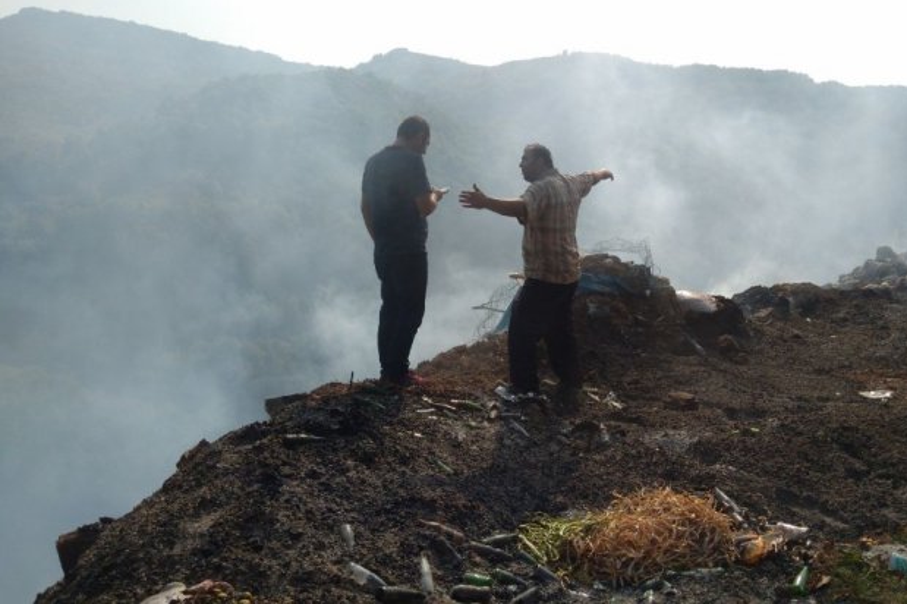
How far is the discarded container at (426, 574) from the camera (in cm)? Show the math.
Endpoints: (420, 554), (430, 594)
Actual size ~ 15.7 cm
Size in pixels = sqrt((430 - 420)**2 + (594 - 554)**2) = 41 px
Focal length ~ 760 px
Distance from the camera = focal length * actual size / size in pixels = 760 * 15.7 / 41 = 291.0 cm
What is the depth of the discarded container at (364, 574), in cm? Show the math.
Endpoints: (346, 565), (386, 586)
Actual size ~ 16.9 cm
Size in pixels = sqrt((386 - 346)**2 + (586 - 565)**2) = 45 px
Distance from the camera = focal length * actual size / size in pixels = 760 * 16.9 / 45 = 285.4 cm
